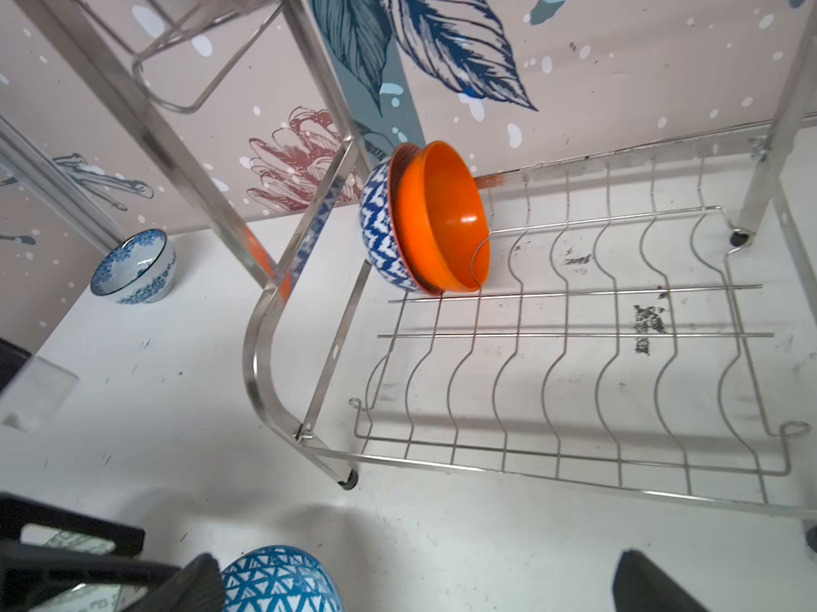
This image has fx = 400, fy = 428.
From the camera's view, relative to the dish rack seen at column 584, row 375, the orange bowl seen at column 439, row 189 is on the left.
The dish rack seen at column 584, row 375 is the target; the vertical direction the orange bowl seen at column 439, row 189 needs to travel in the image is down.
